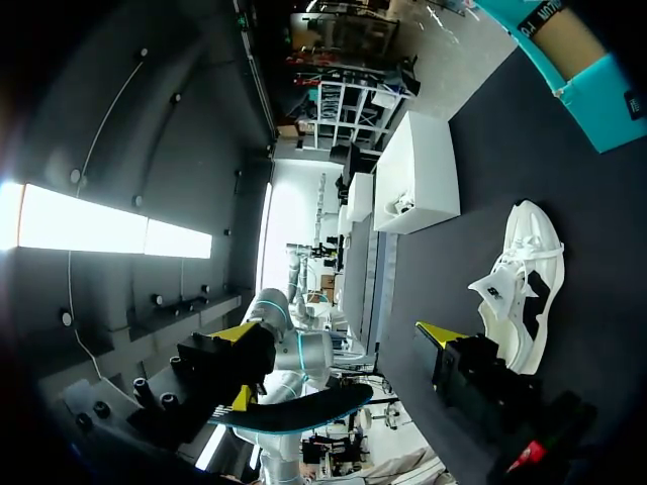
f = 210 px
Estimate depth: the surface at [226, 237]. [m] Answer in a sentence.
Answer:
The z-distance from the camera to the surface at [226, 237] is 4.43 m.
how far away is the surface at [300, 163] from the camera in this shot
[m] Answer in a sentence.
Answer:
From the lens, the surface at [300, 163] is about 4.88 m away.
What is the distance between the camera and the surface at [429, 278]? [m] Answer in a sentence.
Answer:
In this image, the depth of the surface at [429, 278] is roughly 0.63 m.
distance from camera to the surface at [343, 328]? [m] Answer in a sentence.
Answer:
The surface at [343, 328] has a depth from the camera of 4.16 m.
